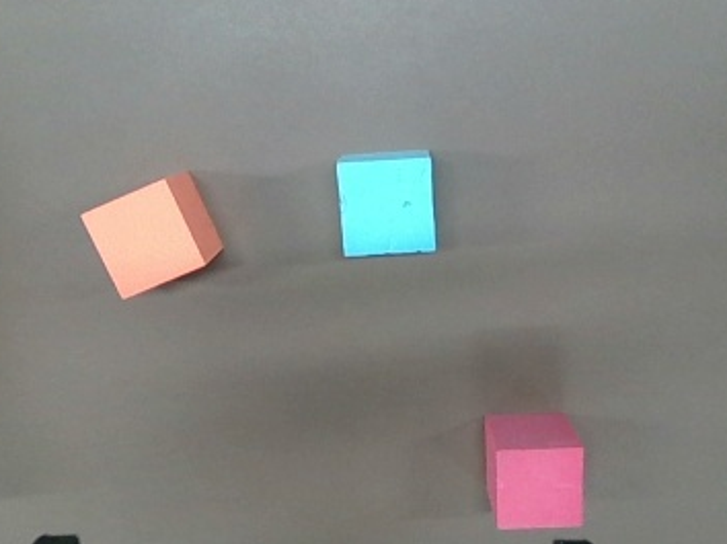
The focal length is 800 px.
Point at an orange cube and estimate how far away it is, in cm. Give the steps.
Pixel: (155, 232)
Edges: (134, 190), (173, 279)
Size in pixels = sqrt((173 - 134)^2 + (279 - 190)^2) = 97 px
Actual size ≈ 6.0 cm
Depth = focal length * actual size / size in pixels = 800 * 6.0 / 97 = 49.5 cm
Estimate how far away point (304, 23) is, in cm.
52.9
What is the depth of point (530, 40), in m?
0.530
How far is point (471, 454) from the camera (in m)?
0.595
